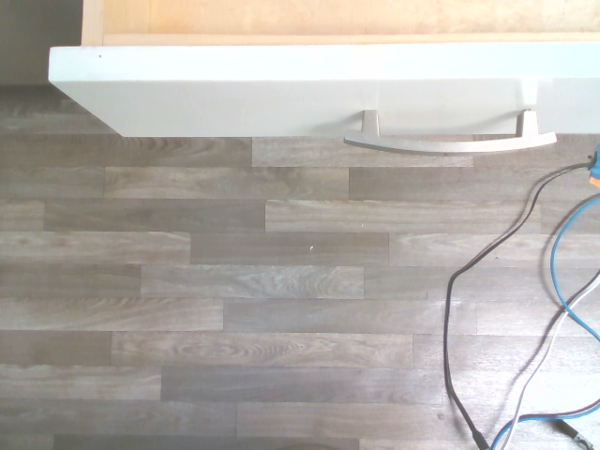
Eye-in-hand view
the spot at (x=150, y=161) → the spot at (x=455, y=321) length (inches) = 26.7
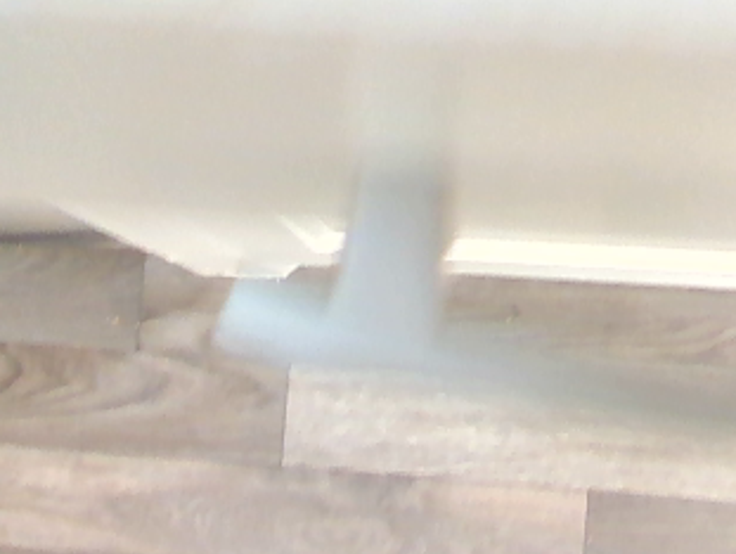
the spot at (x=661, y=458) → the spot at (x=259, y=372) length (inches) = 10.3
